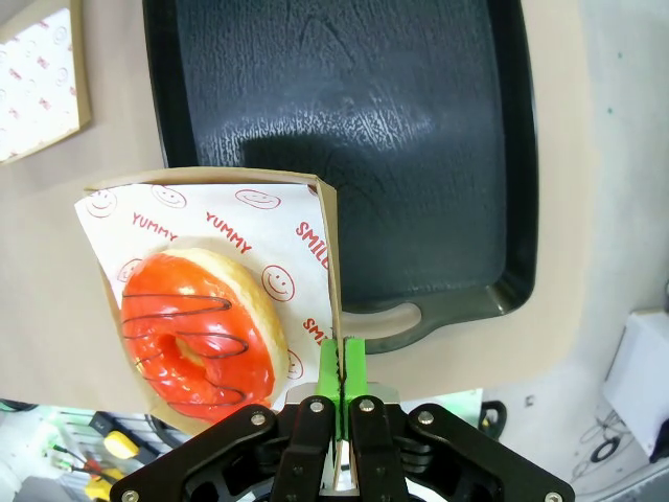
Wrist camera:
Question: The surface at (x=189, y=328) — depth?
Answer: Close to 15.6 cm.

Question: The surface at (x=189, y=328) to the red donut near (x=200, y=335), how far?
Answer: 0.5 cm

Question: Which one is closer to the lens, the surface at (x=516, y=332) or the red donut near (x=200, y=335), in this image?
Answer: The nearer one is the red donut near (x=200, y=335).

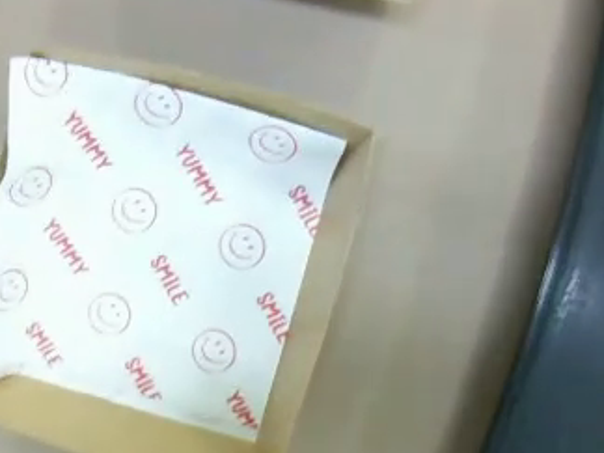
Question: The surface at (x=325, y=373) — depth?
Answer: Close to 27.0 cm.

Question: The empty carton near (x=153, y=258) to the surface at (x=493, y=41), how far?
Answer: 16.4 cm

